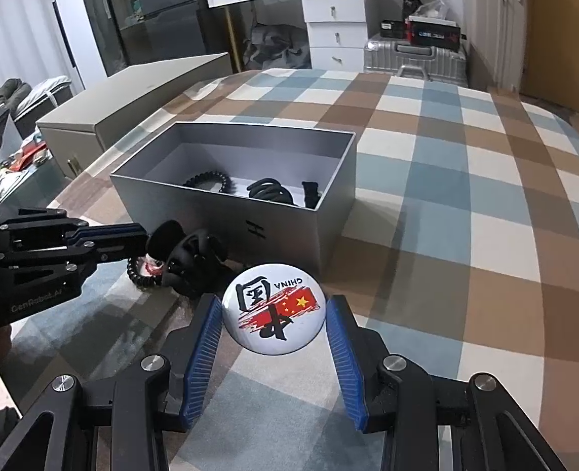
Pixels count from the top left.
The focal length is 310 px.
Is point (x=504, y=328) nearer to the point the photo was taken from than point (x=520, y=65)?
yes
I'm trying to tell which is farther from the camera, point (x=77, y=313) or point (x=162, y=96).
It's point (x=162, y=96).
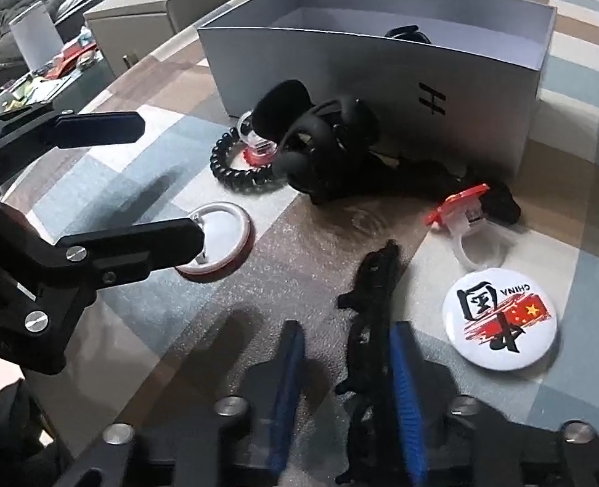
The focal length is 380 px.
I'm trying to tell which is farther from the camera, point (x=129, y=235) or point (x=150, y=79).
It's point (x=150, y=79).
